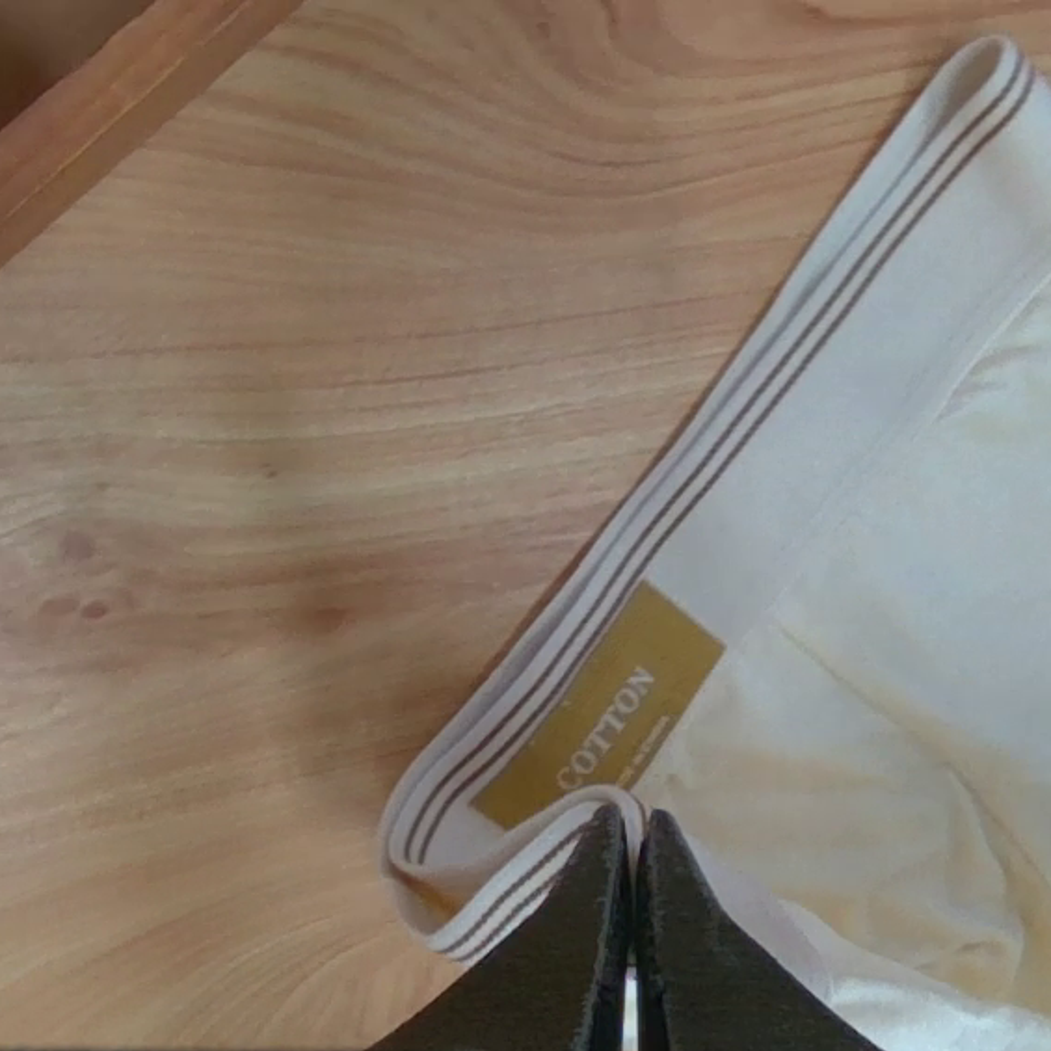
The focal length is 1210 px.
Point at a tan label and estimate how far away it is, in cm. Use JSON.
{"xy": [601, 731], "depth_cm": 24.6}
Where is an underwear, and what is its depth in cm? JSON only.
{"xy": [1024, 588], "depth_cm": 27.2}
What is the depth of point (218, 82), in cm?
18.9
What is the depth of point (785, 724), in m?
0.260
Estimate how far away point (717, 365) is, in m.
0.231
